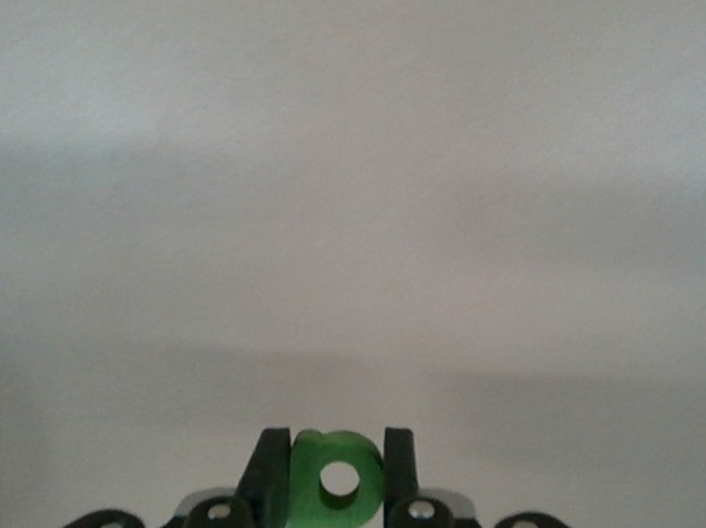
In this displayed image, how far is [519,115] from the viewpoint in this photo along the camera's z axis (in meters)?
0.213

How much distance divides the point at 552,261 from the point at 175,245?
5.59 inches

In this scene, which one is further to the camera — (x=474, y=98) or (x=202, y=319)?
(x=202, y=319)

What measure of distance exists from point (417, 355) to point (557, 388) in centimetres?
5.4

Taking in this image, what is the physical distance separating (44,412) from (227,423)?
0.077 meters

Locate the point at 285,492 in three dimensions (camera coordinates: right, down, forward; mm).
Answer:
(-16, 56, 151)

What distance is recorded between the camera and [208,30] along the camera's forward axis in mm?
221

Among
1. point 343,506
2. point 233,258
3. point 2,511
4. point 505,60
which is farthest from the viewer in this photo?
point 2,511

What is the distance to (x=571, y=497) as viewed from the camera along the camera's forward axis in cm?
23.4

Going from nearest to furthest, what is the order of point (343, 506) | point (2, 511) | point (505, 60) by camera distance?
point (343, 506) < point (505, 60) < point (2, 511)

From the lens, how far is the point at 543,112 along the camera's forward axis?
0.212 metres

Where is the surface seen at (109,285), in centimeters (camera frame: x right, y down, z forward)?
(-9.5, 0.8, 24.1)

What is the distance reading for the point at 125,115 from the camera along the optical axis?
23.0cm

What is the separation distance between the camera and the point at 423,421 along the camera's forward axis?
0.236m

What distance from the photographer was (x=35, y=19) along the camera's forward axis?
22.8 centimetres

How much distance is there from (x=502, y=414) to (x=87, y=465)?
171 millimetres

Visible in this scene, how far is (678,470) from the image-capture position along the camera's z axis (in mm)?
228

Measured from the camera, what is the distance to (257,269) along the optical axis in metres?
0.234

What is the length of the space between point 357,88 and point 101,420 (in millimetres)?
167

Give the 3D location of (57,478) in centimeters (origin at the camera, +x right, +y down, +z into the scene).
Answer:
(-12.3, 8.9, 25.7)

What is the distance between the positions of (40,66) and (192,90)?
6.0cm

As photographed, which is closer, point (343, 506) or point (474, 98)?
point (343, 506)

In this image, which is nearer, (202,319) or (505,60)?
(505,60)
